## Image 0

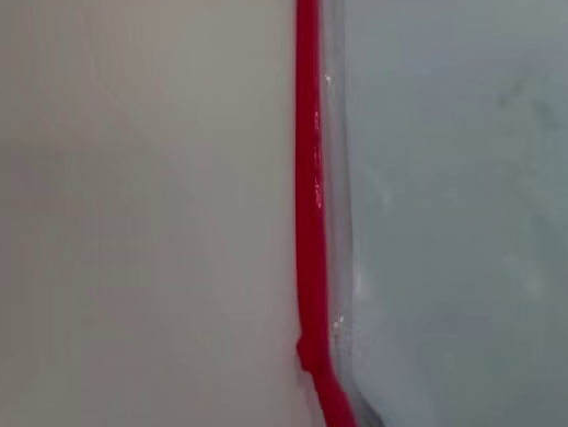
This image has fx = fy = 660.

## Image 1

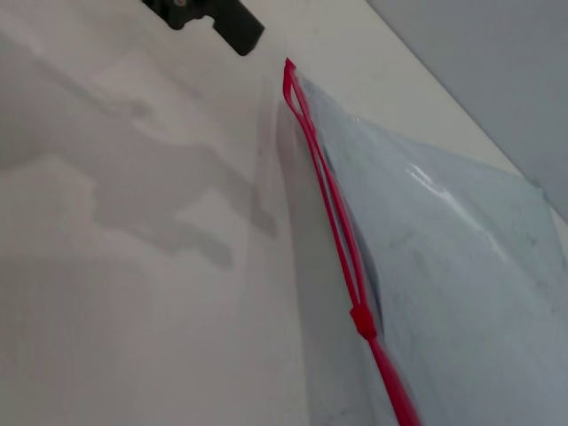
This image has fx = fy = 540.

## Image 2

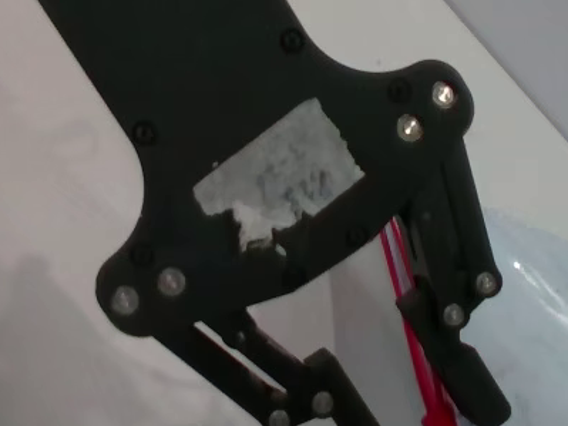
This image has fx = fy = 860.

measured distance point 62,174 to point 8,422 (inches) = 4
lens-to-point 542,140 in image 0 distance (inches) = 12
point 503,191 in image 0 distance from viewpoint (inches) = 12
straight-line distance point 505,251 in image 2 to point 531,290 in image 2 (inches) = 1
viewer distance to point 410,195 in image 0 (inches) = 11
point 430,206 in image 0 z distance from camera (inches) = 11
